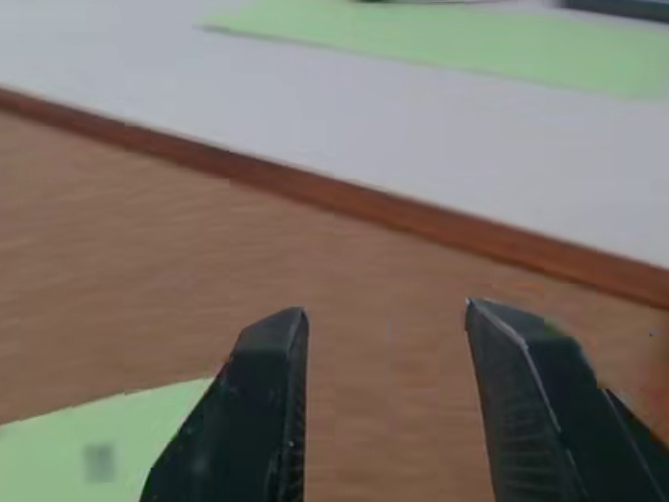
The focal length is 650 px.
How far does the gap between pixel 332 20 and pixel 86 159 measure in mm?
211

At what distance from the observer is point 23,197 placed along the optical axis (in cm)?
26.0

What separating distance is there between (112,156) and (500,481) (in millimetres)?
242

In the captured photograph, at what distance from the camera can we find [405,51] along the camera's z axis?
37.8 centimetres

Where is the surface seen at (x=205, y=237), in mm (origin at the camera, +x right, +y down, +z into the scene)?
(-46, -5, 233)

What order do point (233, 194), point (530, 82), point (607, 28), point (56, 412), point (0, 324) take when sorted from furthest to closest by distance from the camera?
point (607, 28) → point (530, 82) → point (233, 194) → point (0, 324) → point (56, 412)

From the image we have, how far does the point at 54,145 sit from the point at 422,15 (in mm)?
252

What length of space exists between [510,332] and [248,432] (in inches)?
1.38

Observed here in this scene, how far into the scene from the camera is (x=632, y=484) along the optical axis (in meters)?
0.060

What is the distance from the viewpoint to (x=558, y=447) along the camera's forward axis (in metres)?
0.064

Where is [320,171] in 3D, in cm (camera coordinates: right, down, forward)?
(-0.6, -3.3, 27.2)

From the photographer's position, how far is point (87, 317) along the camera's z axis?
0.203 metres

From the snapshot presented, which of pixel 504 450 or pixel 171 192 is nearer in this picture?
pixel 504 450

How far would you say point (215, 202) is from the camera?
0.819ft

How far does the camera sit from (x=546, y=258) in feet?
0.692

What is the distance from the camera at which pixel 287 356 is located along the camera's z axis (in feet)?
0.255

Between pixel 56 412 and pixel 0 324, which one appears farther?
pixel 0 324

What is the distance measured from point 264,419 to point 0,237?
0.209m

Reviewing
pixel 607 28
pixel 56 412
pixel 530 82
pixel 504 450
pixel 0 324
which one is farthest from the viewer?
pixel 607 28

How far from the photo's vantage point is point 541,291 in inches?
7.99

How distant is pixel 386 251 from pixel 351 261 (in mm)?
13

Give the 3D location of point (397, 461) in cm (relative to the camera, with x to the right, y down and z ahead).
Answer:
(1.5, 5.2, 15.8)

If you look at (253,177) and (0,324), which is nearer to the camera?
(0,324)
